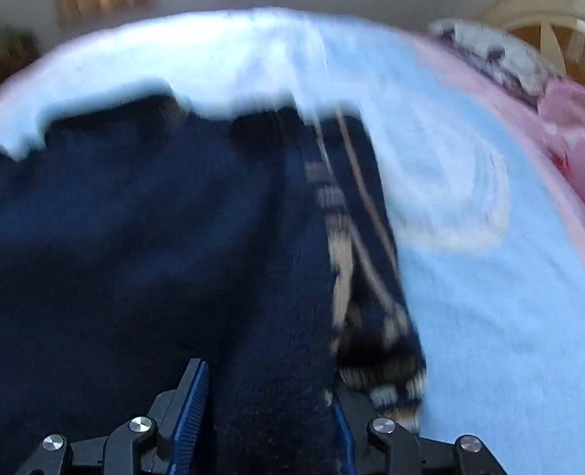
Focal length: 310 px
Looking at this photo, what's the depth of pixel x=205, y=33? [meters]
Maybe 0.634 meters.
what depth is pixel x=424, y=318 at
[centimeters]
I'd say 14.8 centimeters.
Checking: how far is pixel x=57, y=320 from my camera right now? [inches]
Approximately 4.4 inches.
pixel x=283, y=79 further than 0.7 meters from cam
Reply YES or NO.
NO
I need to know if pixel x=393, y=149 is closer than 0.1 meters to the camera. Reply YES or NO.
NO
